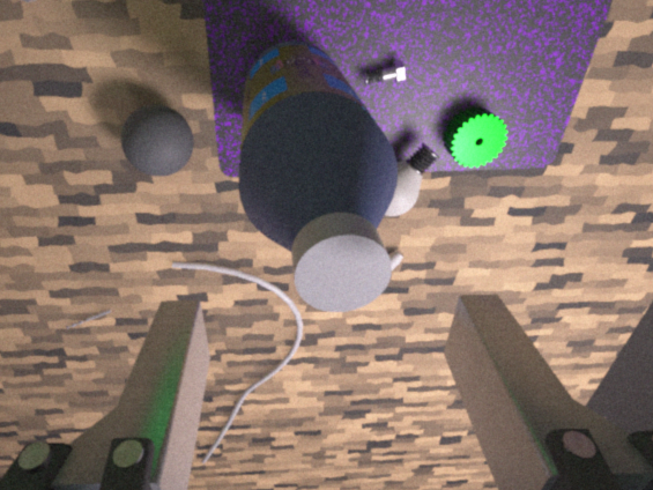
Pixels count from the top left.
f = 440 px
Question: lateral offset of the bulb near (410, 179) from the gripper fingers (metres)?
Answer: 0.079 m to the right, more or less.

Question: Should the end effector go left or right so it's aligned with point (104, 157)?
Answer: Confirmed: left.

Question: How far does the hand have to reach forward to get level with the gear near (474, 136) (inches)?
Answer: That'd be 8.5 in.

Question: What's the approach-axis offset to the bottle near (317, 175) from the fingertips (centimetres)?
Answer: 5.8 cm in the pointing direction.

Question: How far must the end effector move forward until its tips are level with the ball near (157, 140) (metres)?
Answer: Estimated 0.179 m.

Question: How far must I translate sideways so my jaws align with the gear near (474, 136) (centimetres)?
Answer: Roughly 12.3 cm to the right for the gear near (474, 136).

